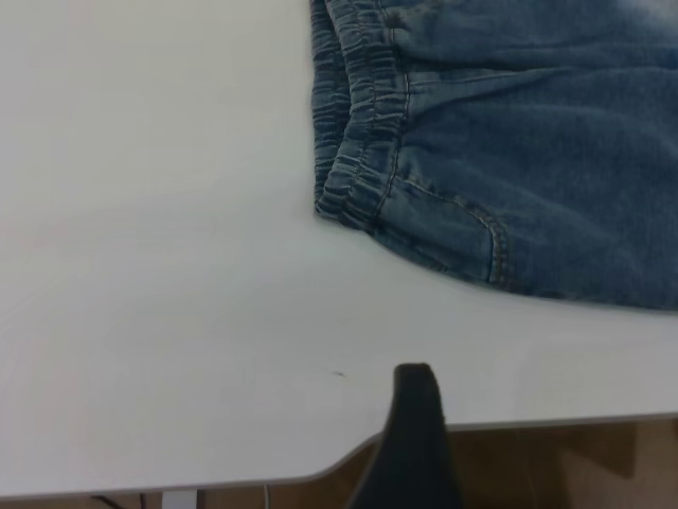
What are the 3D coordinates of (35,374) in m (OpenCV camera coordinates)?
(-0.190, 0.069, 0.400)

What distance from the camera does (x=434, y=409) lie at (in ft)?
0.344

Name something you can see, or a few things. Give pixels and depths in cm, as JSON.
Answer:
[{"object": "puckered dark-blue elastic waistband", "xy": [356, 160], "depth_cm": 46.2}]

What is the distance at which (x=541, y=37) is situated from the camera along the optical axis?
1.645 ft

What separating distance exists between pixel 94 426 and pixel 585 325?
31.0 centimetres

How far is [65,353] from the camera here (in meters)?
0.408

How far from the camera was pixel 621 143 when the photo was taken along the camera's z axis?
0.477 m

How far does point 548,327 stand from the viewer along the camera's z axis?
424mm

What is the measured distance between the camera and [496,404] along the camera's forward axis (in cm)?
39.5

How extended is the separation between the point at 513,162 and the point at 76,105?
33.4 cm

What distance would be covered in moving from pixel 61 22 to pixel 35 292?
0.799 ft

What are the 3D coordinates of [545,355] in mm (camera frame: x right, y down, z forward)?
(126, 59, 413)

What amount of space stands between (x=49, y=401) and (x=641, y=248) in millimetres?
392

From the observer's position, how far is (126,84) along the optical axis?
1.695ft

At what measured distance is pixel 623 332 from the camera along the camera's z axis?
42.2 cm
